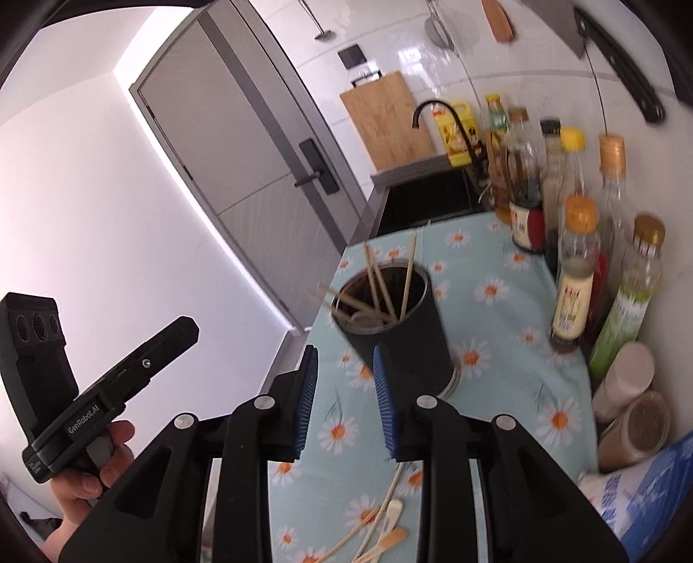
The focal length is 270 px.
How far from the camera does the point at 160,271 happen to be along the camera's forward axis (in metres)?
1.185

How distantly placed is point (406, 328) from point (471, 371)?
16.2 cm

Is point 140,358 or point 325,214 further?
point 325,214

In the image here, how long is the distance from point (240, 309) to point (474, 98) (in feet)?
5.595

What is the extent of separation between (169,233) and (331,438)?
1.424 m

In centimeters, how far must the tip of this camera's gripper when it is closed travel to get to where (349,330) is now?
11.3

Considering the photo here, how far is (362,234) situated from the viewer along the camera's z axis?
76.4cm

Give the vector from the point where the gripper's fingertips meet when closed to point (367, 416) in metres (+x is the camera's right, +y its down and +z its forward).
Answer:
(0.032, 0.140, 0.205)

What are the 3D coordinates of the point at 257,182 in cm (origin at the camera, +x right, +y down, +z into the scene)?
(-43.4, -53.4, 122.5)

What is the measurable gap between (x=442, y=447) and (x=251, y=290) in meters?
1.807

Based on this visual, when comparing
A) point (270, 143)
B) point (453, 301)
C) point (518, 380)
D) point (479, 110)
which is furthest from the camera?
point (270, 143)

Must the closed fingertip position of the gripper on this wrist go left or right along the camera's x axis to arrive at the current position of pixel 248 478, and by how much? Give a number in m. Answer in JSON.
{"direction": "left", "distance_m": 0.023}

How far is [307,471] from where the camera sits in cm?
30.0

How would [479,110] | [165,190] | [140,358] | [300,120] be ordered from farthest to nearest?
[165,190]
[300,120]
[479,110]
[140,358]

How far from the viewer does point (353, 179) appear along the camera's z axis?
1.100 metres

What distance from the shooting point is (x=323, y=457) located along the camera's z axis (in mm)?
310

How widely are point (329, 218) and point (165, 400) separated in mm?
1294

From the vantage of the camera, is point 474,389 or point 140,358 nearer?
point 140,358

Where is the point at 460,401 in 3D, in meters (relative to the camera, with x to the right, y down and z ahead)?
(0.146, 0.143, 0.290)

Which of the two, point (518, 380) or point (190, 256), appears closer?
point (518, 380)

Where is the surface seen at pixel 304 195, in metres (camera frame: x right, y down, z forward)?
(-0.188, -0.445, 1.224)

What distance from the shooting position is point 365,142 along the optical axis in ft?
3.073

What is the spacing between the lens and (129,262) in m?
1.024

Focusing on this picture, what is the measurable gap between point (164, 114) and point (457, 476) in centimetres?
171.4

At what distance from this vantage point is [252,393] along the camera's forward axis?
1605 mm

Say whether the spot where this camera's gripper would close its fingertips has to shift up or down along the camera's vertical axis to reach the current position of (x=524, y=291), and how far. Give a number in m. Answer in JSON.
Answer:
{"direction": "up", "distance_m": 0.031}

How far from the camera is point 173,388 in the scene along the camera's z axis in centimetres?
113.8
